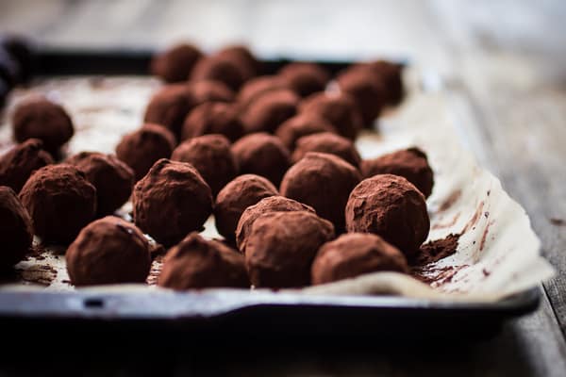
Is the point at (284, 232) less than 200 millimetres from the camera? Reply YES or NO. NO
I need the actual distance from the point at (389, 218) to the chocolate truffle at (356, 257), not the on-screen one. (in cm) 3.7
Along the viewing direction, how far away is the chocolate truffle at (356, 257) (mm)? 287
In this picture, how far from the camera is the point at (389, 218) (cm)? 32.0
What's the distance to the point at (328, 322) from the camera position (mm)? 273
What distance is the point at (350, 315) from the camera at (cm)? 27.1
